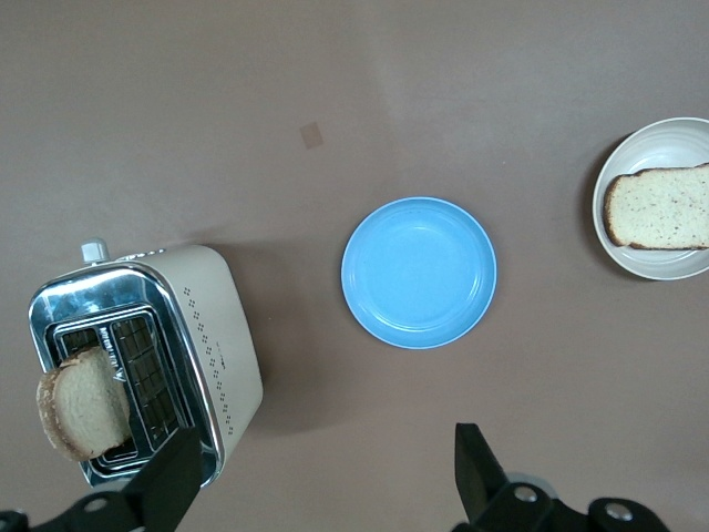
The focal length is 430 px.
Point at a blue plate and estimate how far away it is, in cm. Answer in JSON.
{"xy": [419, 266], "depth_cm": 56.3}
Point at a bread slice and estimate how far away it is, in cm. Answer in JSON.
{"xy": [84, 410], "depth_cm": 40.0}
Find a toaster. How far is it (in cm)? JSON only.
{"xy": [161, 309], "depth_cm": 40.5}
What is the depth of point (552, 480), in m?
0.61
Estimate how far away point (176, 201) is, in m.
0.57
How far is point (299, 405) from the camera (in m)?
0.61
